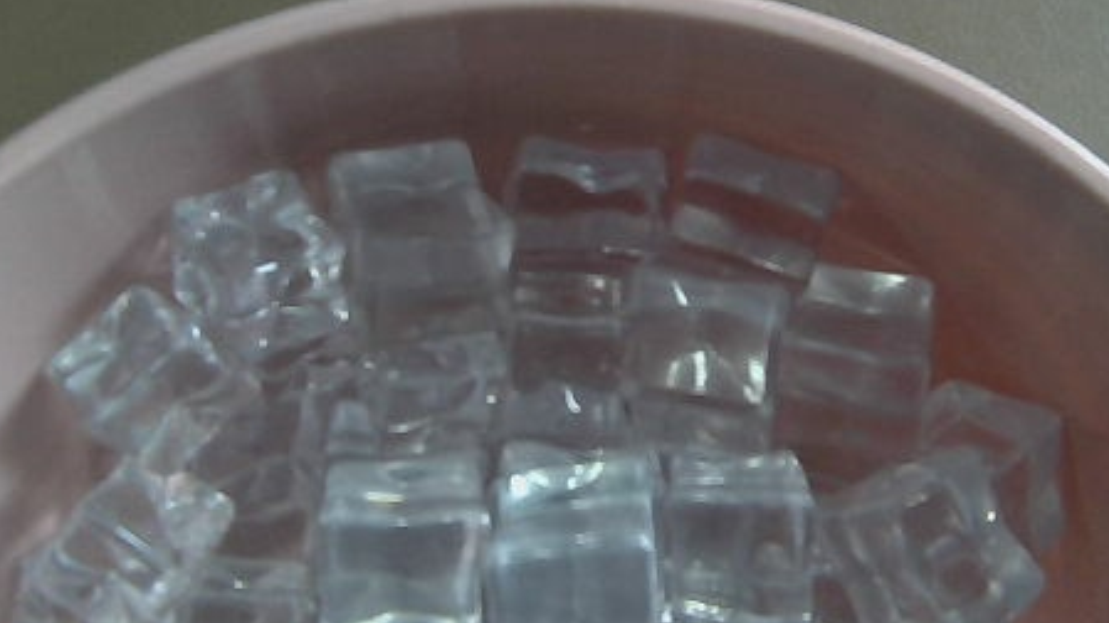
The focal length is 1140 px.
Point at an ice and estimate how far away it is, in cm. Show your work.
Pixel: (571, 579)
Endpoints: (487, 576), (658, 576)
Size in the image = 658 - 487 = 171 px
Actual size ~ 2.4 cm
Depth = focal length * actual size / size in the image = 1140 * 2.4 / 171 = 16.0 cm
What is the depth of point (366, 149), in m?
0.16
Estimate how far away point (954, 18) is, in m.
0.23
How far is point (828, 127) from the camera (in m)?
0.15
